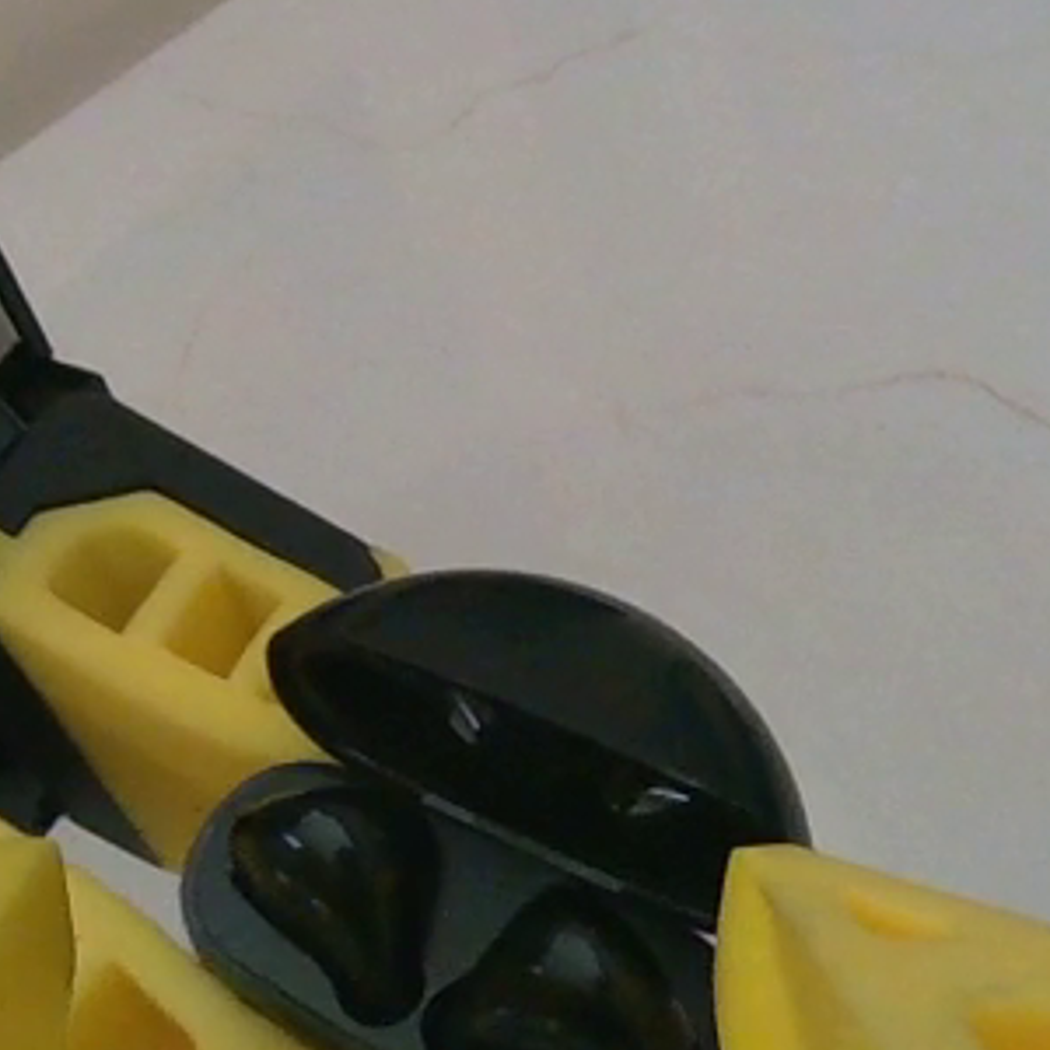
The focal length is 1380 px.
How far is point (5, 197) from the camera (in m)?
0.608
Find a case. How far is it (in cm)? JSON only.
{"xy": [470, 904], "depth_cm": 10.9}
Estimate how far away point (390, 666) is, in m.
0.109
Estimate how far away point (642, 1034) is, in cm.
9.9
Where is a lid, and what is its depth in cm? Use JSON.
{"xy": [526, 698], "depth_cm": 10.3}
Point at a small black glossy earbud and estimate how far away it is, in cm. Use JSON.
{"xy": [572, 1009], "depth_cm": 10.0}
